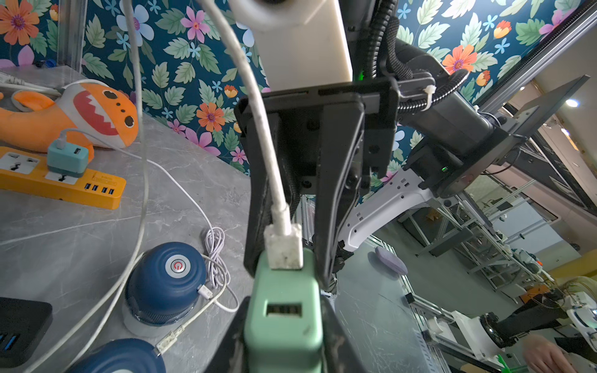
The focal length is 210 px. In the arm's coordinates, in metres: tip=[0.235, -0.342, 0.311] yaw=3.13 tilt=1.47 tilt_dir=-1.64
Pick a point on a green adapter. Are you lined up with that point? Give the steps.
Green adapter: at (284, 319)
Spot straight below the gripper: below the picture
Gap right in the picture: about -0.015 m
Gap up in the picture: about -0.018 m (measured in the arm's xy plane; from this camera angle, the point appears above the landing spot)
Picture right, in the arm's axes = (cos(yaw), sin(yaw)) = (cos(3.13), sin(3.13)) = (-1.000, 0.012)
Picture up, in the arm's axes = (-sin(yaw), cos(yaw)) = (-0.012, -1.000)
Move = gap right * picture right + gap up * picture up = -0.015 * (-1.000, 0.012) + (-0.018) * (-0.012, -1.000) = (0.015, 0.018) m
New position = tip + move = (0.235, -0.342) + (0.015, 0.018) = (0.250, -0.324) m
Distance to move = sqrt(0.015^2 + 0.018^2) = 0.023 m
Lined up (within 0.02 m)? 0.023 >= 0.02, so no
